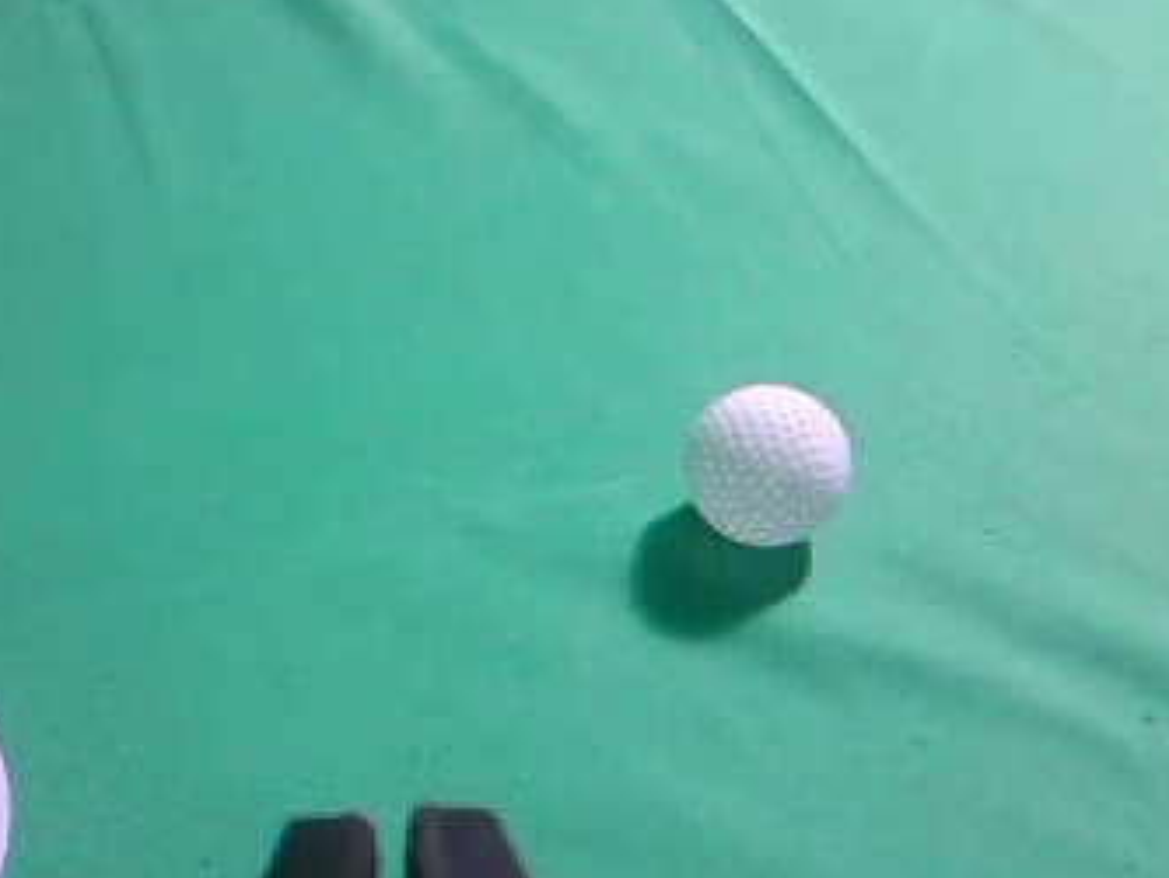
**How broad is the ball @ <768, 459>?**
Approximately 3.8 cm.

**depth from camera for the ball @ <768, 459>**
Approximately 40.9 cm.

